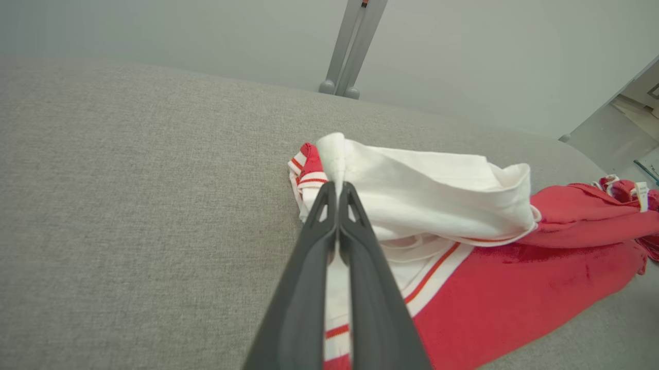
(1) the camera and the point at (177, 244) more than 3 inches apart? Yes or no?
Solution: yes
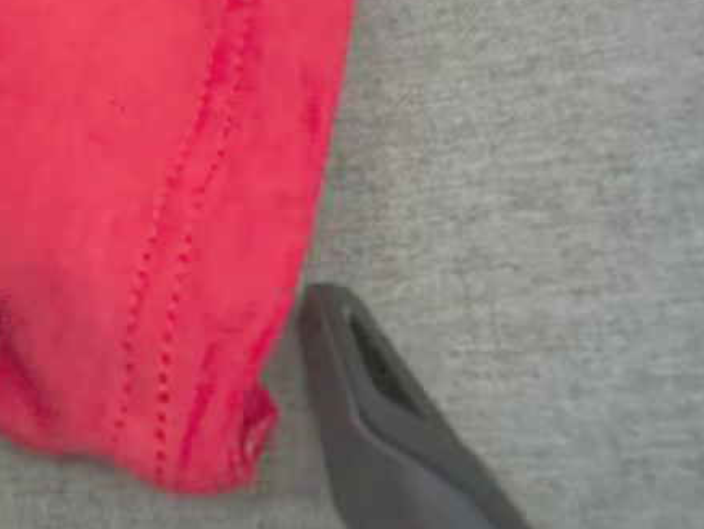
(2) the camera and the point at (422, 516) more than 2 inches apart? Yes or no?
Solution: yes
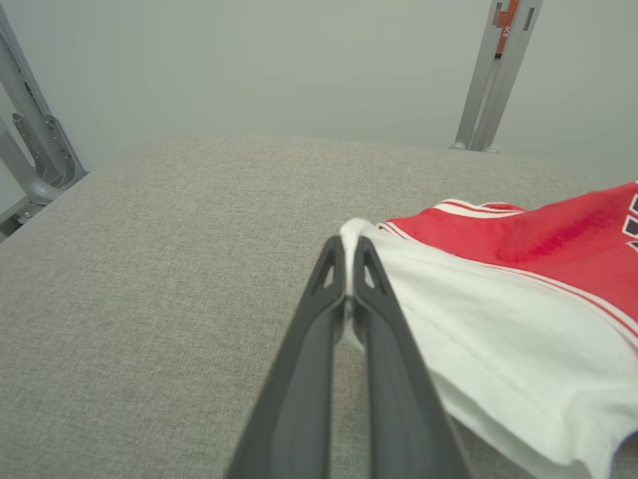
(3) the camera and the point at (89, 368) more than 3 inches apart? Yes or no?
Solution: yes
